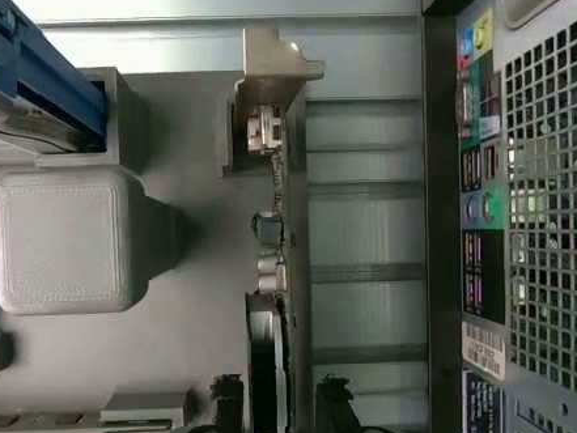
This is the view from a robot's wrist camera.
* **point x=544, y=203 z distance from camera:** 18 cm
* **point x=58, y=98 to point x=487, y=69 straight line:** 16 cm
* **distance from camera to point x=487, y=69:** 21 cm
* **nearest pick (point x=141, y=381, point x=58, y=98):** point x=58, y=98
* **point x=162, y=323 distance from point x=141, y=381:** 3 cm
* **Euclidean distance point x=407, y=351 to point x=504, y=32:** 15 cm
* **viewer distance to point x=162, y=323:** 24 cm
